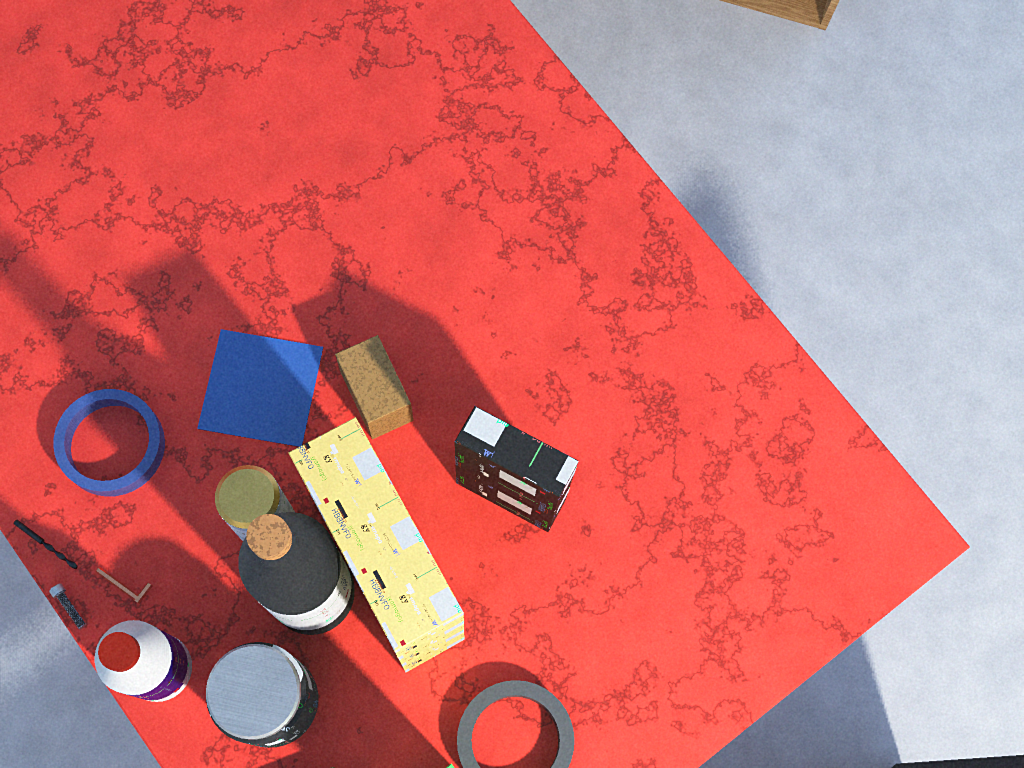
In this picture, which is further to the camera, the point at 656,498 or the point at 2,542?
the point at 2,542

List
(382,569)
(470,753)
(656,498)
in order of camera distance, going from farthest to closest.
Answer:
(656,498) → (470,753) → (382,569)

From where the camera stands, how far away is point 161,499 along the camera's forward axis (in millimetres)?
1328

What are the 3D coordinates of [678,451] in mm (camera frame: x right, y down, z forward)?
(154, 63, 1354)

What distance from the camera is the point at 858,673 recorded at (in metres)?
2.102

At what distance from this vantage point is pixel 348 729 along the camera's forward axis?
1278 millimetres

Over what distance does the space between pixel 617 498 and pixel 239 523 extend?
0.353m

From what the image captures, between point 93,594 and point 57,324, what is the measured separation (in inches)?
10.17

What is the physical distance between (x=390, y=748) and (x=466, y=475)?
0.247m

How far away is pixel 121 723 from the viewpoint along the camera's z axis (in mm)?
2054

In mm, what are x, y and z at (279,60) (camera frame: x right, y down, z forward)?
(-231, -321, 1450)

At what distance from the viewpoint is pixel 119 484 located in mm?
1306

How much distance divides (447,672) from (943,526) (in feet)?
1.553

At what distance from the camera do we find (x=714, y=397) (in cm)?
136.9

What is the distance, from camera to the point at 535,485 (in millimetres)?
1175

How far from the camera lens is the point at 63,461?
1311mm

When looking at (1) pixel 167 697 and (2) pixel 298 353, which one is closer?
(1) pixel 167 697

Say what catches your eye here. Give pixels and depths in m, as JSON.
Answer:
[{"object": "bottle", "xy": [143, 661], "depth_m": 1.158}, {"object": "box", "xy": [512, 469], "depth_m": 1.173}]
